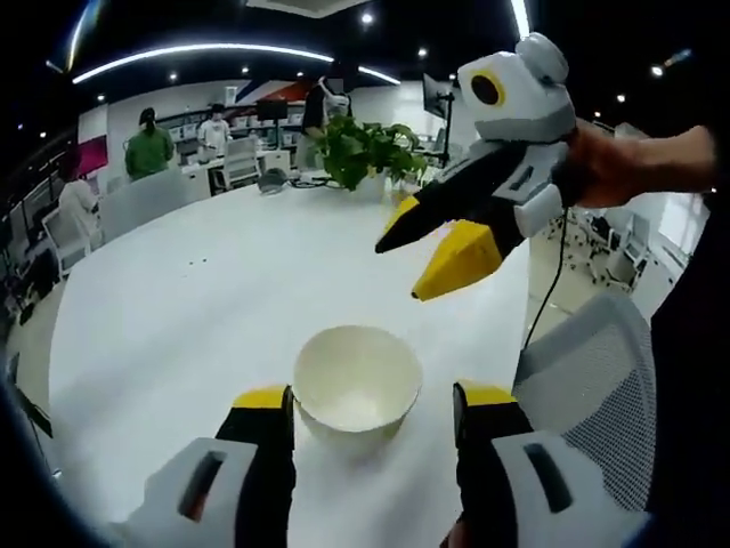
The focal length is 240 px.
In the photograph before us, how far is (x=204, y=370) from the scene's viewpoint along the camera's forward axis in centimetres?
23.6

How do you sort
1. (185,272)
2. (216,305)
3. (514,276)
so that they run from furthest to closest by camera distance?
1. (514,276)
2. (185,272)
3. (216,305)

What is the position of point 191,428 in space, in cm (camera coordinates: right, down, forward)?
(-19.8, 17.0, 16.7)

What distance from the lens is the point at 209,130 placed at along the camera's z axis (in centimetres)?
248.5

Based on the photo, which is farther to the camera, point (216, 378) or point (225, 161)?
point (225, 161)

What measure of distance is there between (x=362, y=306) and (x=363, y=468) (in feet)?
0.78

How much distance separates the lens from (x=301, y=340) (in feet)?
0.99

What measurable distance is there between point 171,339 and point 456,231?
39.2 cm

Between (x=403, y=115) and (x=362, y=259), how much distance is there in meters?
5.89

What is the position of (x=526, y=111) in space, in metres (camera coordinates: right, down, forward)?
(0.096, -0.100, 0.099)

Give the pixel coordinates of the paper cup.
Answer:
(357, 378)

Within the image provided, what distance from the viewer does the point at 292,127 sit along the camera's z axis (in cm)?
464.9

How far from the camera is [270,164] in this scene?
8.804ft

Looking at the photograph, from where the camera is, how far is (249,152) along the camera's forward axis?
7.946ft

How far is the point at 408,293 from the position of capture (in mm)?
400

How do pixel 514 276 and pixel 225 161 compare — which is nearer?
pixel 514 276

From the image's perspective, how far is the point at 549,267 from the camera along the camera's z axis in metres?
2.32

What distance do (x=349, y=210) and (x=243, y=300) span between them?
1.542ft
